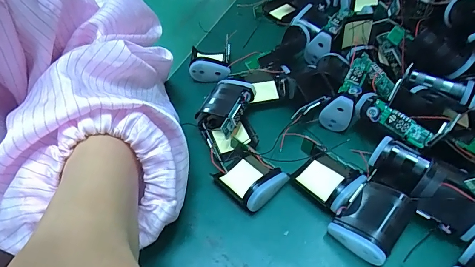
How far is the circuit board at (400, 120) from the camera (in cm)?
23.0
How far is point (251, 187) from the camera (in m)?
0.223
